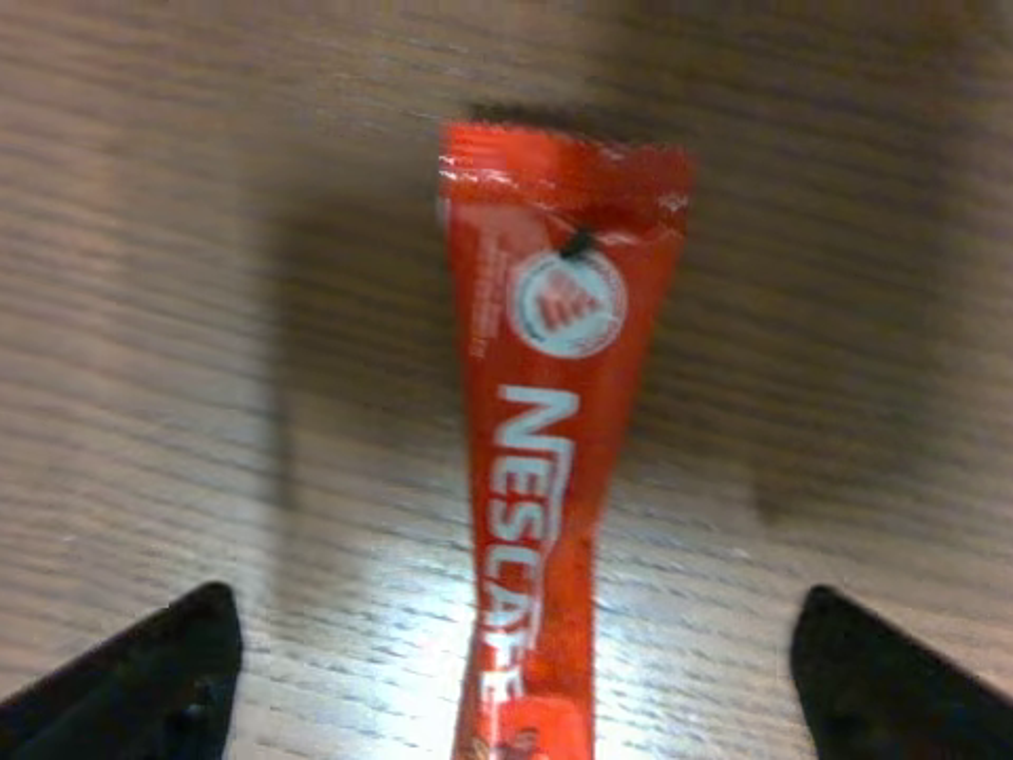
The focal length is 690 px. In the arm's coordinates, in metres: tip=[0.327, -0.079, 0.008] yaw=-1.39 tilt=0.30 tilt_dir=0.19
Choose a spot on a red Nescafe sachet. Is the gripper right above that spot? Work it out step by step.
Red Nescafe sachet: at (549, 423)
Spot straight below the gripper: (504, 613)
Offset right in the image ~ 0.006 m
Offset up in the image ~ 0.027 m
Image right, in the arm's axes = (cos(yaw), sin(yaw)) = (cos(-1.39), sin(-1.39)) = (0.180, -0.984)
Image up, in the arm's axes = (-sin(yaw), cos(yaw)) = (0.984, 0.180)
Move = offset right * image right + offset up * image up = 0.006 * (0.180, -0.984) + 0.027 * (0.984, 0.180) = (0.028, -0.001) m
New position = tip + move = (0.327, -0.079) + (0.028, -0.001) = (0.355, -0.080) m
Length of the move = sqrt(0.028**2 + (-0.001)**2) = 0.028 m
Lined up (within 0.02 m)? 0.028 >= 0.02, so no
